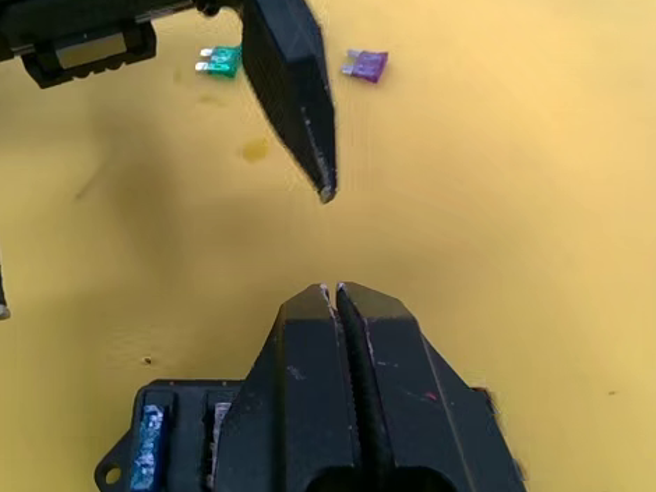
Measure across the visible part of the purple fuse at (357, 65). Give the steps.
Actual size ≈ 1.9 cm
Endpoints: (342, 64), (385, 68)
Size in pixels = √((385 − 342)² + (68 − 64)²) = 43 px
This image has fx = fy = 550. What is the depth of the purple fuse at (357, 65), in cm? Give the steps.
Distance from the camera = focal length × actual size ÷ size in pixels = 550 × 1.9 ÷ 43 = 24.3 cm
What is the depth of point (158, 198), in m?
0.192
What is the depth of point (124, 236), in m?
0.183
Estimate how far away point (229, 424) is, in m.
0.066
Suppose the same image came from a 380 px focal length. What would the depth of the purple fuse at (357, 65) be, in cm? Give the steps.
Distance from the camera = focal length × actual size ÷ size in pixels = 380 × 1.9 ÷ 43 = 16.8 cm
